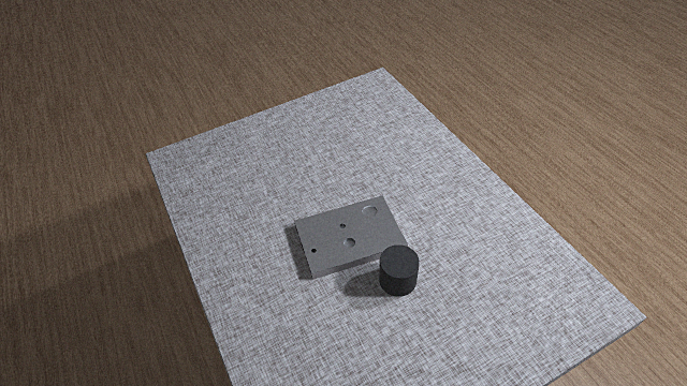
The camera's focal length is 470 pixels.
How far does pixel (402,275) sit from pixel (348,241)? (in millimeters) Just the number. 127
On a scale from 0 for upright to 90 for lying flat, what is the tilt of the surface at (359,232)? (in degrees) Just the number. 90
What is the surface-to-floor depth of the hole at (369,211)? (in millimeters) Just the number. 4
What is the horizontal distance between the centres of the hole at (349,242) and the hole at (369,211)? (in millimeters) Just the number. 71
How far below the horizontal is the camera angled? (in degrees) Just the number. 49
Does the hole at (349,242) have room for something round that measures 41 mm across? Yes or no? no
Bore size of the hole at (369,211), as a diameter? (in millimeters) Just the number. 25
